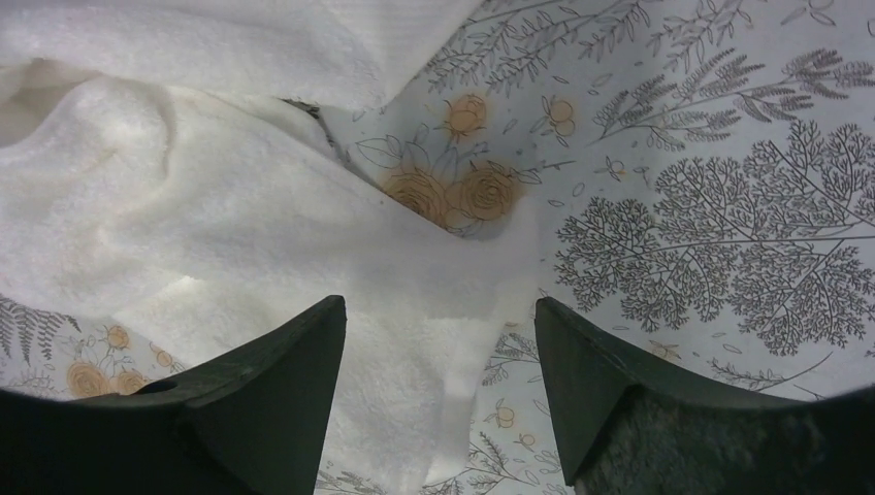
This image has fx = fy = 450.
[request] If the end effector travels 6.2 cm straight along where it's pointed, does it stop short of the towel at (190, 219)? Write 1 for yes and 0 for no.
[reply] 1
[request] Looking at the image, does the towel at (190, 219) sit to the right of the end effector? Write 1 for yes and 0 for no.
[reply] 0
